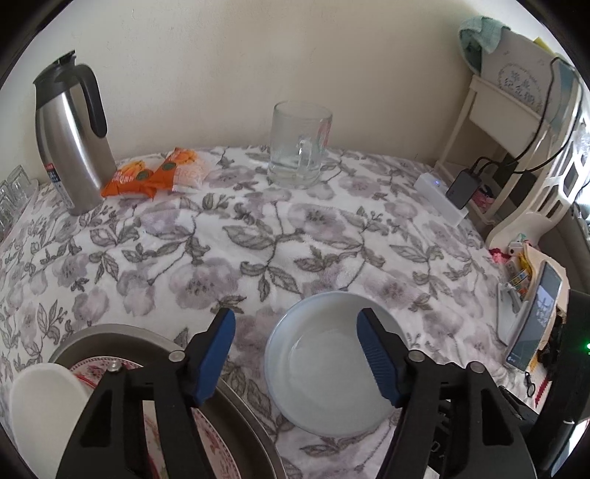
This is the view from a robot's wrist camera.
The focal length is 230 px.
Could you check if the round metal tray at x=111, y=330 is closer to the camera than 9 centimeters? Reply YES or NO.
NO

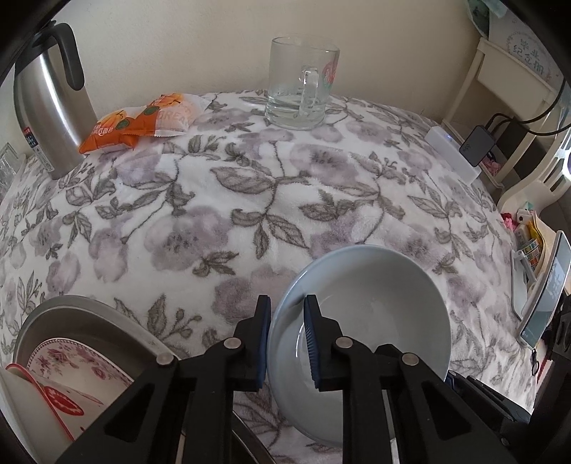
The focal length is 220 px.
Could you check if the pale blue-grey ceramic bowl at x=360, y=314 is closer to the camera than 5 centimeters? Reply YES or NO.
NO

